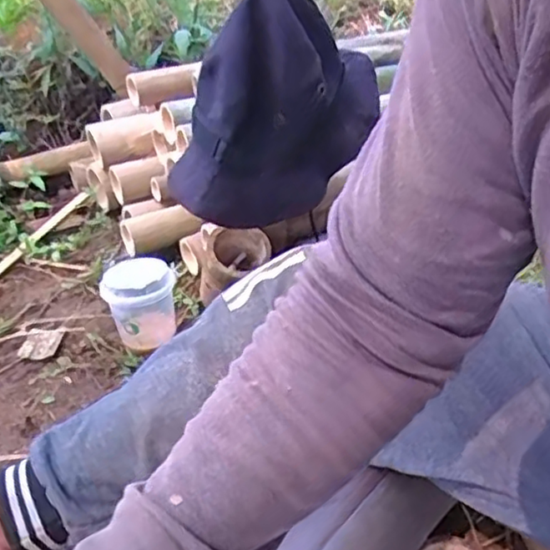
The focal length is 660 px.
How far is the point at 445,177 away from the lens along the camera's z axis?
0.289 metres

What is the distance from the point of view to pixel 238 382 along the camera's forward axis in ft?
1.105

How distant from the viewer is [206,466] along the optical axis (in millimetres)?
303

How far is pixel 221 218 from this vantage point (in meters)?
0.711

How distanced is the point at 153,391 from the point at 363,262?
302mm

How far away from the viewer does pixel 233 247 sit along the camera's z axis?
861mm

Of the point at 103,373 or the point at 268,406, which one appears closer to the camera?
the point at 268,406

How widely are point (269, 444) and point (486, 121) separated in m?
0.175

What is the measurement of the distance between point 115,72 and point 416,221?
42.86 inches

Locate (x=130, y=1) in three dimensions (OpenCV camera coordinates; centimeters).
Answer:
(-30.3, -57.6, 141.9)

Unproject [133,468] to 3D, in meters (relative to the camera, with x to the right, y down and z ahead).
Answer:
(-0.120, 0.164, 0.557)

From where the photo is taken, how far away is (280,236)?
0.881 m

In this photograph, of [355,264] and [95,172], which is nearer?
[355,264]

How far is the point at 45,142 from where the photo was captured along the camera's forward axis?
1.217 meters

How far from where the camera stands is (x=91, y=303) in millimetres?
925

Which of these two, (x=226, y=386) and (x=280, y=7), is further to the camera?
(x=280, y=7)

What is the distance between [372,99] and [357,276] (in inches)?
20.17

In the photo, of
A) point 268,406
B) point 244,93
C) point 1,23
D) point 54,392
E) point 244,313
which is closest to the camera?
point 268,406

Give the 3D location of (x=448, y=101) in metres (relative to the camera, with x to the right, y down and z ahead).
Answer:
(0.074, -0.074, 0.279)

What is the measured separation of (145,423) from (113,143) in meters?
0.610

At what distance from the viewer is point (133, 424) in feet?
1.843

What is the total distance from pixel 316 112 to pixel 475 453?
418mm

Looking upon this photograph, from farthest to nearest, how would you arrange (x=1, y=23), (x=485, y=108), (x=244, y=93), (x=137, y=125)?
(x=1, y=23) → (x=137, y=125) → (x=244, y=93) → (x=485, y=108)
